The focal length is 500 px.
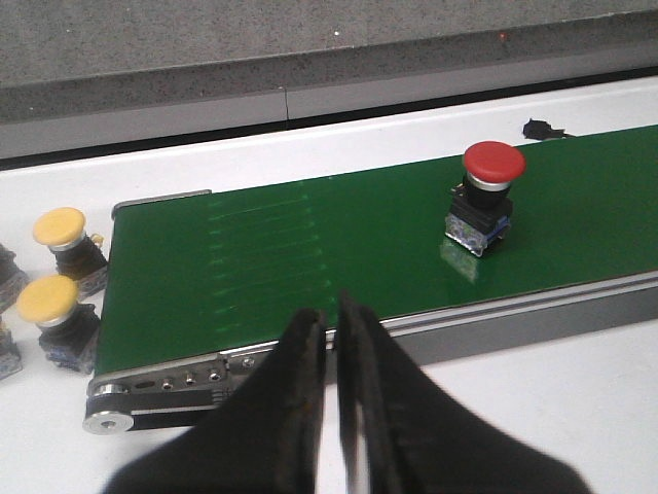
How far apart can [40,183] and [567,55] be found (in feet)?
1.983

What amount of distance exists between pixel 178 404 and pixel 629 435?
29.5 cm

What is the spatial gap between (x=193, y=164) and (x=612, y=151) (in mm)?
408

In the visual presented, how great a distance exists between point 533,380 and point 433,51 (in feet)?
1.163

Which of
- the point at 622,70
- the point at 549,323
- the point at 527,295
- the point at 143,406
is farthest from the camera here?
the point at 622,70

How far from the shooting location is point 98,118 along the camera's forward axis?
0.538 metres

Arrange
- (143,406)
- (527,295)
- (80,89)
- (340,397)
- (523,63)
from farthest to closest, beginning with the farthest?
(523,63)
(80,89)
(527,295)
(143,406)
(340,397)

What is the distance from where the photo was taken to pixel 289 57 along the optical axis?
524 millimetres

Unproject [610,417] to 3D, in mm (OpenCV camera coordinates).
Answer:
(192, 132, 349)

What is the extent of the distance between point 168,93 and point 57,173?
0.151 metres

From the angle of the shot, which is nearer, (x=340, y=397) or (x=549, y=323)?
(x=340, y=397)

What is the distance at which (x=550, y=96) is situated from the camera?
0.621 m

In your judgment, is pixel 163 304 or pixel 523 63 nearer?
pixel 163 304

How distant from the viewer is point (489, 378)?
0.373 m

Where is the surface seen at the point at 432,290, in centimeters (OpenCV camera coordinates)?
(7.0, 4.5, 34.4)

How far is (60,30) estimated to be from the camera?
56.3 centimetres

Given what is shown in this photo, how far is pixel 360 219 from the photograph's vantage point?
0.392 metres

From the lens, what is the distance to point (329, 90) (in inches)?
22.37

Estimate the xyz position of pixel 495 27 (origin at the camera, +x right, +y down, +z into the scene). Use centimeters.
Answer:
(17.7, -21.2, 54.7)

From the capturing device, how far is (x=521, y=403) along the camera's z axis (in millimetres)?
358

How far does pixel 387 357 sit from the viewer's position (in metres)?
0.091

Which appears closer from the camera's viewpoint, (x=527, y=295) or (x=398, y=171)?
(x=527, y=295)

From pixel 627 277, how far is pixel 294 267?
0.231m
